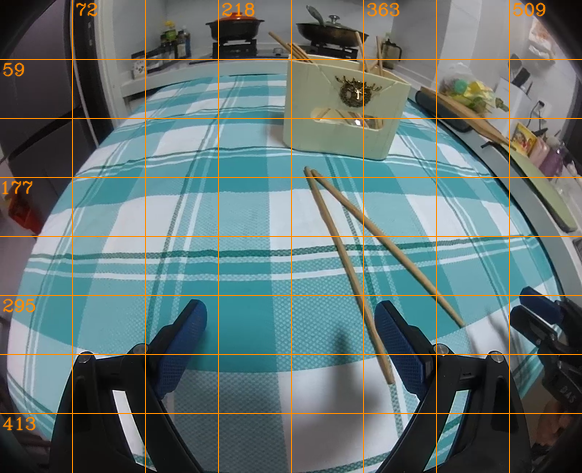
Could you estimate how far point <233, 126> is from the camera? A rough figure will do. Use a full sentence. Point <233, 126> appears at a camera distance of 33 cm.
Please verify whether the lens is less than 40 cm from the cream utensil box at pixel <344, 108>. Yes.
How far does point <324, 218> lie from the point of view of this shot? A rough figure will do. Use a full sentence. The distance from the camera to point <324, 218> comes out to 21 cm.
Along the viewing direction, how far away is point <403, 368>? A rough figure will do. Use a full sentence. From where the picture was taken, point <403, 368> is about 7 cm away.
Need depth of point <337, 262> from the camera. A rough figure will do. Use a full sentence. Measured from the camera, point <337, 262> is 18 cm away.
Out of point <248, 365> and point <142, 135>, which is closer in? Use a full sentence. Comparing point <248, 365> with point <142, 135>, the nearer to the camera is point <248, 365>.
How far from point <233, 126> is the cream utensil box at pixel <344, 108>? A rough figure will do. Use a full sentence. Point <233, 126> lies at a distance from the cream utensil box at pixel <344, 108> of about 18 cm.
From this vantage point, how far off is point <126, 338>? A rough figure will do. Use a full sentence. By my estimate, point <126, 338> is 13 cm from the camera.
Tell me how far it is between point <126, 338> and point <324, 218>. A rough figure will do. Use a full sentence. The distance from point <126, 338> to point <324, 218> is 20 cm.
